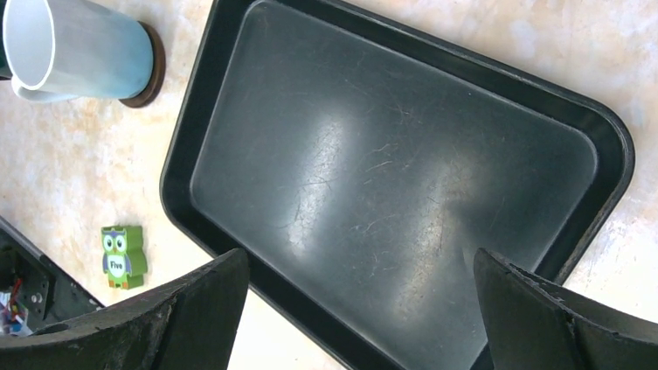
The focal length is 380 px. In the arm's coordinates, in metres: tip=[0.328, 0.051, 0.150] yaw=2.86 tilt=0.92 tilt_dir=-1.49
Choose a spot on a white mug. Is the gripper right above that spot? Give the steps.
White mug: at (78, 47)
Where the gripper would land: (444, 228)
Gap right in the picture ≈ -0.299 m
Gap up in the picture ≈ 0.149 m
Picture right, in the arm's axes = (cos(yaw), sin(yaw)) = (cos(2.86), sin(2.86)) = (-0.961, 0.278)
Picture up, in the arm's axes = (-sin(yaw), cos(yaw)) = (-0.278, -0.961)
Move = gap right · picture right + gap up · picture up = -0.299 · (-0.961, 0.278) + 0.149 · (-0.278, -0.961) = (0.246, -0.226) m
Goal = tip + move = (0.328, 0.051) + (0.246, -0.226) = (0.574, -0.175) m
Length of the move = √(0.246² + (-0.226)²) = 0.334 m
Lined up (within 0.02 m)? 0.334 ≥ 0.02, so no
